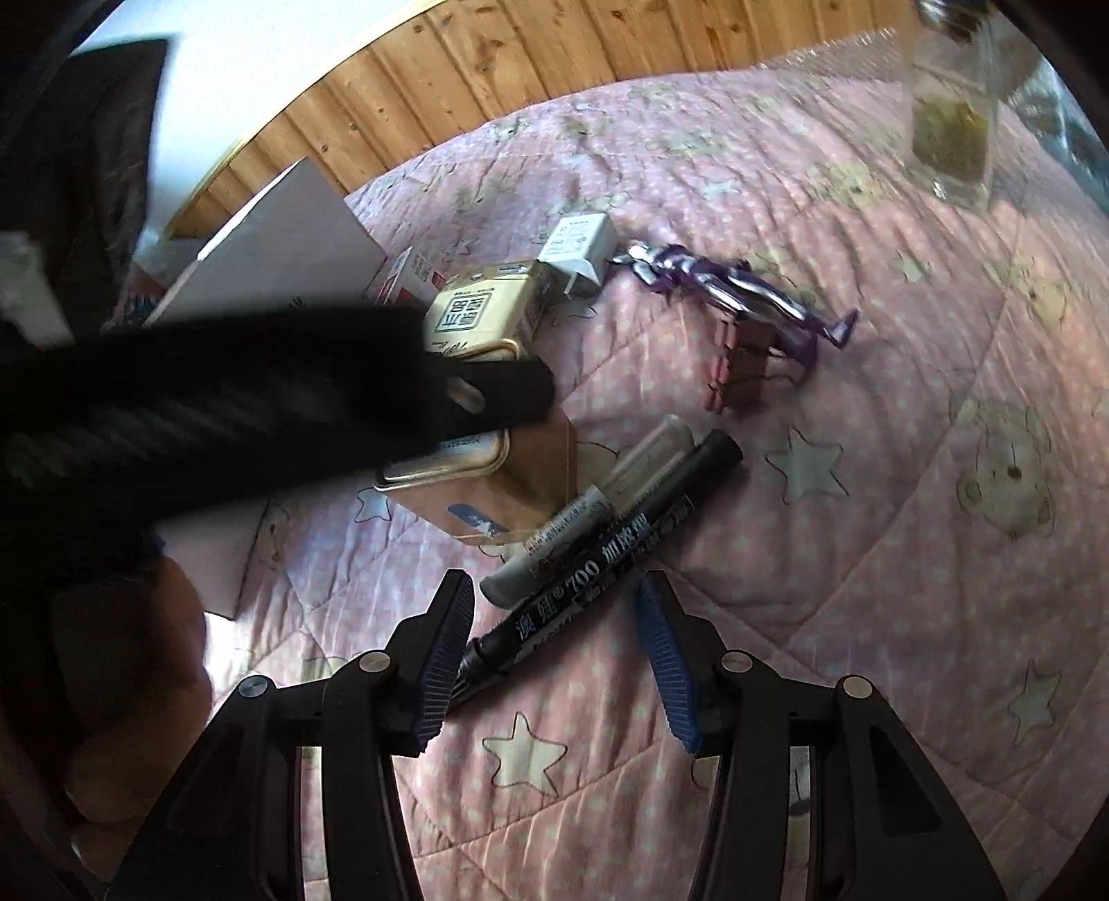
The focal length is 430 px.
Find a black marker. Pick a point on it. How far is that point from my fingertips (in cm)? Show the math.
Where the fingertips would meet: at (558, 587), depth: about 12.9 cm
Black marker: at (633, 536), depth: about 12.0 cm
Forward = object depth - fingertip depth = 12.0 - 12.9 = -0.9 cm
Right of the fingertips: about 2.2 cm
Down from the fingertips: about -1.7 cm
Straight-line distance = sqrt(forward^2 + right^2 + down^2) = sqrt((-0.9)^2 + 2.2^2 + (-1.7)^2) = 2.9 cm
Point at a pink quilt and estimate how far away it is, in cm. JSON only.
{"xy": [914, 533], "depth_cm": 9.5}
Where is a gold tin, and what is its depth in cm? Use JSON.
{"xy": [494, 486], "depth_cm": 11.2}
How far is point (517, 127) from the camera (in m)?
0.377
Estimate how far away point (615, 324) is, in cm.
17.5
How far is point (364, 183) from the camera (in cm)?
52.1
